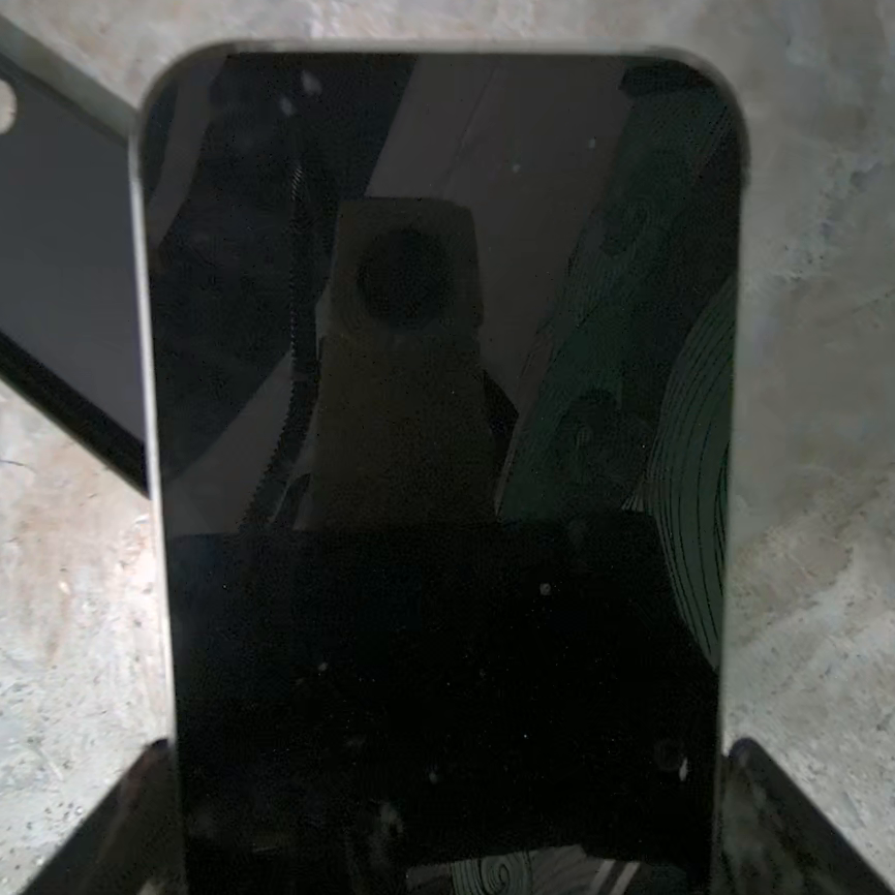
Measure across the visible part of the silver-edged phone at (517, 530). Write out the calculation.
Real span ≈ 6.9 cm
Opposite edges: (159, 525), (723, 533)
Span in the image = sqrt((723 - 159)^2 + (533 - 525)^2) = 564 px
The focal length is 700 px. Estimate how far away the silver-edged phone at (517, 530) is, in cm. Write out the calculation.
Distance = focal length * real span / span in the image = 700 * 6.9 / 564 = 8.6 cm
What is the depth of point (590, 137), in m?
0.08
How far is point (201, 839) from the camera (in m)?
0.09
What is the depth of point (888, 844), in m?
0.15
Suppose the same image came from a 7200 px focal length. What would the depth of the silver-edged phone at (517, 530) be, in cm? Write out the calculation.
Distance = focal length * real span / span in the image = 7200 * 6.9 / 564 = 88.1 cm
